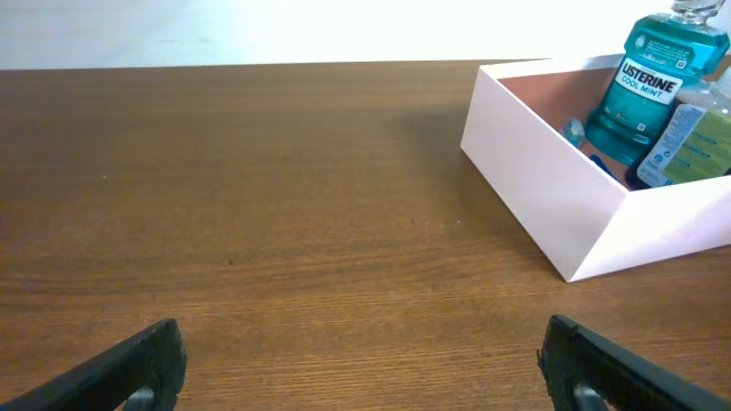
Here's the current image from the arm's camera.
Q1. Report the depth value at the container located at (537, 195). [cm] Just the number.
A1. 30.2

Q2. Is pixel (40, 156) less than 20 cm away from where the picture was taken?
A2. No.

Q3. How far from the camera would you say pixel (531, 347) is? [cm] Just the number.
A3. 24.9

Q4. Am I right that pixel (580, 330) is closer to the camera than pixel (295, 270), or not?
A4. Yes.

